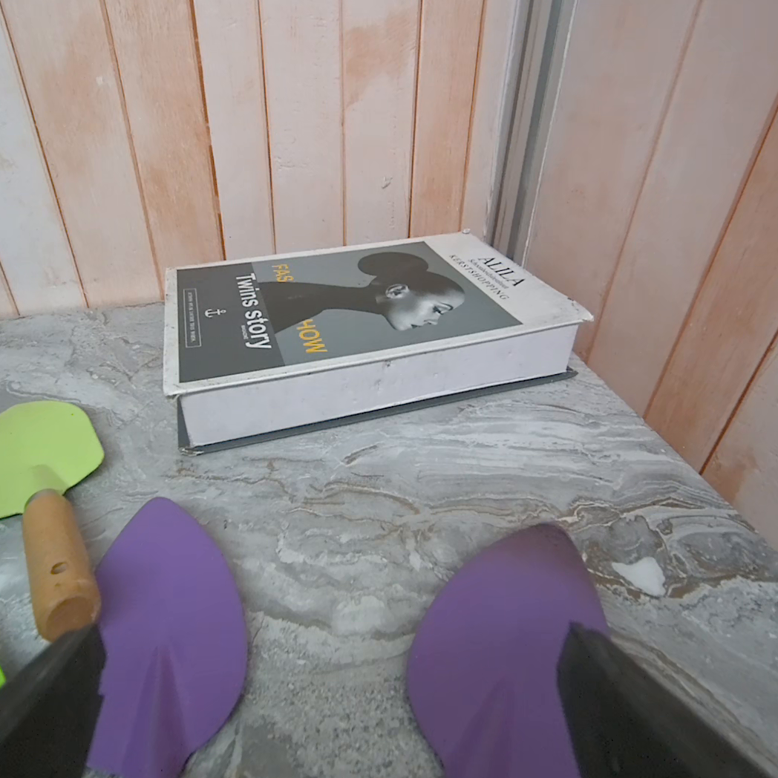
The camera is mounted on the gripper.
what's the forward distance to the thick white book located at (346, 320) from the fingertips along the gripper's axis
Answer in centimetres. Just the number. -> 25.4
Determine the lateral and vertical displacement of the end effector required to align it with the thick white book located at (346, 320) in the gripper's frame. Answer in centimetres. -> 0.5 to the right and 3.4 down
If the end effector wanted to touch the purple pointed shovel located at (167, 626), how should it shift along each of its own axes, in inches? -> 2.8 to the left, 3.8 down and 3.2 forward
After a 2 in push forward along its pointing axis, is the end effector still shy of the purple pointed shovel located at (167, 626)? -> Yes
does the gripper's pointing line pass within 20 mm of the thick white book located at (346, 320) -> No
